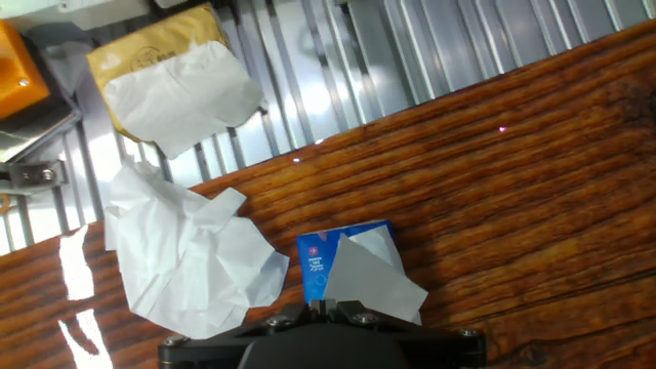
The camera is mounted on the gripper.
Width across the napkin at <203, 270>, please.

Roughly 13.5 centimeters.

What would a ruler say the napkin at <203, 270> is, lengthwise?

Around 19.8 centimeters, longest side.

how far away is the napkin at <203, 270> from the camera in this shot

Close to 44.9 centimeters.

